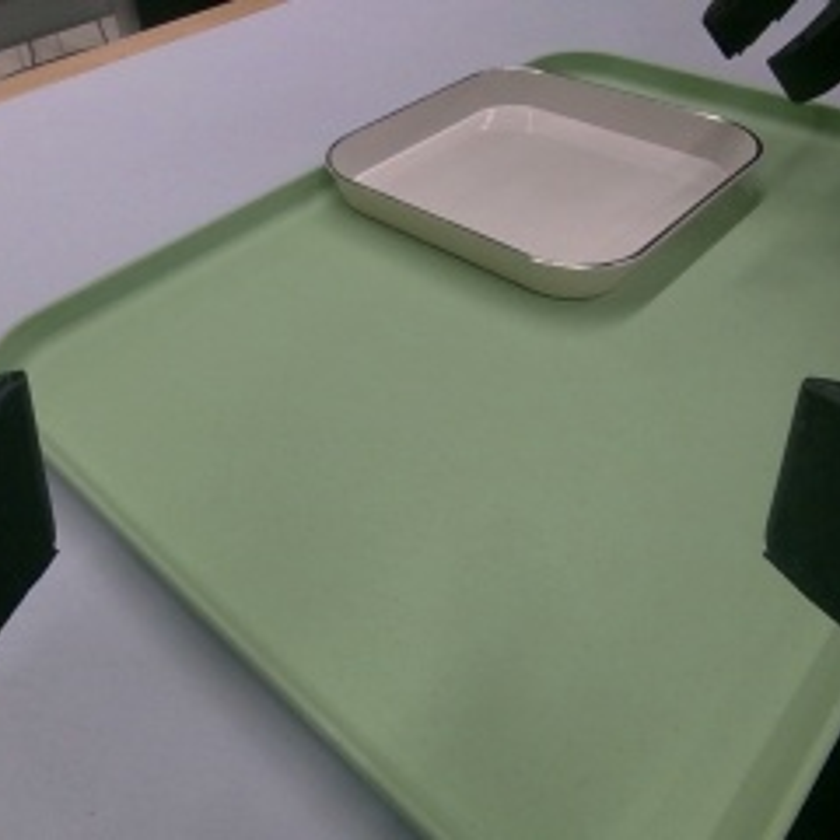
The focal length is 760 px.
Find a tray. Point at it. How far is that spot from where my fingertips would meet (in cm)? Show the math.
Where the fingertips would meet: at (425, 434), depth ≈ 11.2 cm
Tray: at (540, 169), depth ≈ 35.4 cm
Forward = object depth - fingertip depth = 35.4 - 11.2 = 24.2 cm
Right of the fingertips ≈ 7.6 cm
Down from the fingertips ≈ -11.9 cm
Total distance = √(forward² + right² + down²) = √(24.2² + 7.6² + (-11.9)²) = 28.0 cm
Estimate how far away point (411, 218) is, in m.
0.311
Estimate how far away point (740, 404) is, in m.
0.242
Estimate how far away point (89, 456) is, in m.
0.240
